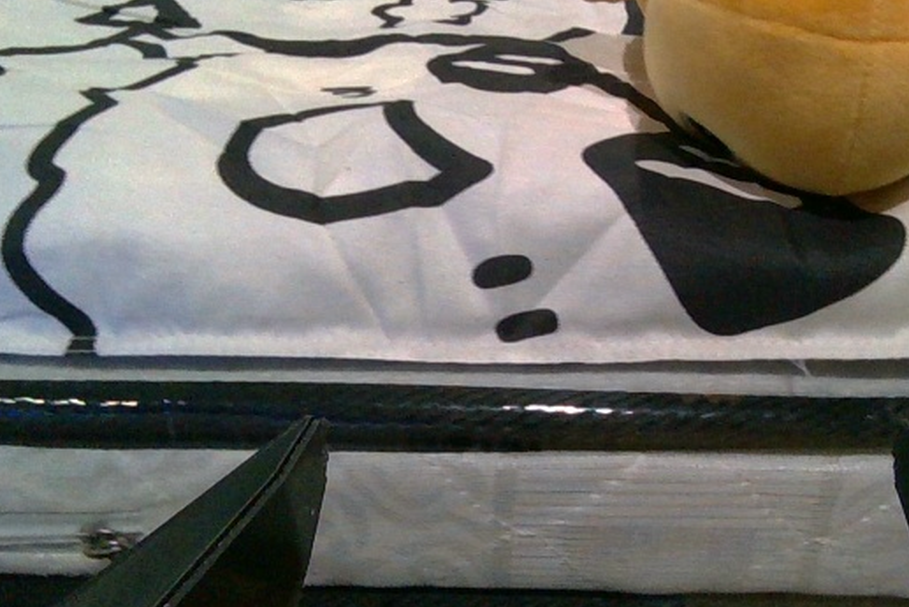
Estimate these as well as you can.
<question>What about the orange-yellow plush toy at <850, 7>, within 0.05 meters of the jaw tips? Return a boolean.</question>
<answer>false</answer>
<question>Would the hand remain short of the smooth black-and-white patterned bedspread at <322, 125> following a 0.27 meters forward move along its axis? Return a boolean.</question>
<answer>false</answer>
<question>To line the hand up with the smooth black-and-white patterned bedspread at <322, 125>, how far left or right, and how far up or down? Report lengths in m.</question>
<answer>0.078 meters to the left; 0.005 meters up</answer>
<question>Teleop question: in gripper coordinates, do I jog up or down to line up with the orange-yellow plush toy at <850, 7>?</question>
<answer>up</answer>
